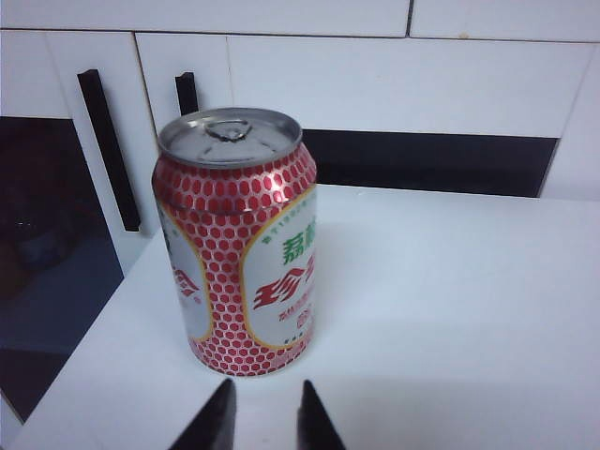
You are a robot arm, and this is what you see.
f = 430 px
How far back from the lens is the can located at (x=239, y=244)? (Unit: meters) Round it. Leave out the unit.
0.15
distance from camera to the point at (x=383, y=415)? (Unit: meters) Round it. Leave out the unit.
0.19
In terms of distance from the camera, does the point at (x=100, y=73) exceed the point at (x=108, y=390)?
Yep
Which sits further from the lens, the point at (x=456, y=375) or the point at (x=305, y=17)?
point at (x=305, y=17)
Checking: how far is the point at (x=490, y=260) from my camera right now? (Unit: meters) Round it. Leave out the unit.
0.28
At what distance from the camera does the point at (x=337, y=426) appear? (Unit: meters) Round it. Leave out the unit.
0.19
